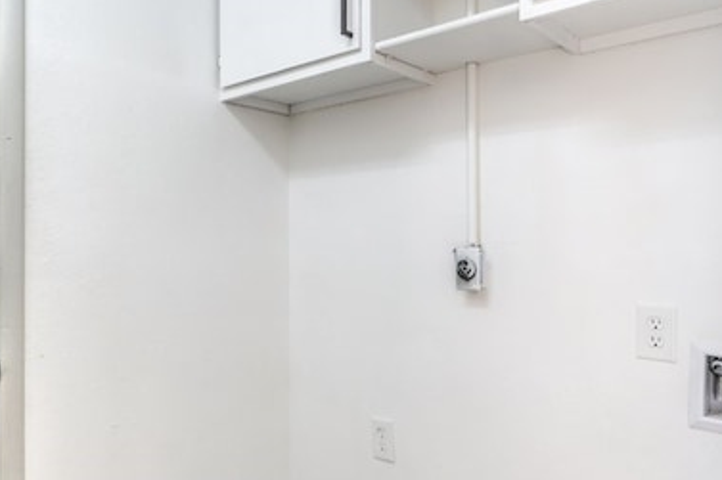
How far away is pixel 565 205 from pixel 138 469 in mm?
1322

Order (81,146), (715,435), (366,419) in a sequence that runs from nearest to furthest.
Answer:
1. (715,435)
2. (81,146)
3. (366,419)

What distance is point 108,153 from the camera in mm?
1488

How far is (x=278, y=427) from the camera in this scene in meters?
1.90

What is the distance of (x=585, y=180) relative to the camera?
1413 mm

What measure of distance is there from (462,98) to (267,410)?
1151mm

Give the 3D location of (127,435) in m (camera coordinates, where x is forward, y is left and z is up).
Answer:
(1.47, 0.64, -0.54)

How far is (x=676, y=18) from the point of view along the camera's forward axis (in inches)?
50.8

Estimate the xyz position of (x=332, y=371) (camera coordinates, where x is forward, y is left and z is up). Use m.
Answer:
(1.84, 0.10, -0.44)

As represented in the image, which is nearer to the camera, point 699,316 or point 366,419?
point 699,316

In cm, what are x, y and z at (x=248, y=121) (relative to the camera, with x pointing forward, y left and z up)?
(185, 37, 37)

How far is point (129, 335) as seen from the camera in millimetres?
1495

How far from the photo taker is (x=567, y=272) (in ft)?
4.66

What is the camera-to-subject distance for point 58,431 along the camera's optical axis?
52.3 inches

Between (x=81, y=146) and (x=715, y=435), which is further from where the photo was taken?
(x=81, y=146)

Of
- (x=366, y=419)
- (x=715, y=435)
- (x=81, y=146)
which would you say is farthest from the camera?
(x=366, y=419)

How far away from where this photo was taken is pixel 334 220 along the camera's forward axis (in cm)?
186

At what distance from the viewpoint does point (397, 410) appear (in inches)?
66.5

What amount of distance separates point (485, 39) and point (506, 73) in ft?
0.53

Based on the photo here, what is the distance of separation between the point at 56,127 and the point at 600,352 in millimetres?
1422

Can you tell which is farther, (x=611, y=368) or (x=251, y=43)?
(x=251, y=43)

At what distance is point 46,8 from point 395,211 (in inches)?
41.0

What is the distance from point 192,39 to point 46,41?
1.41ft
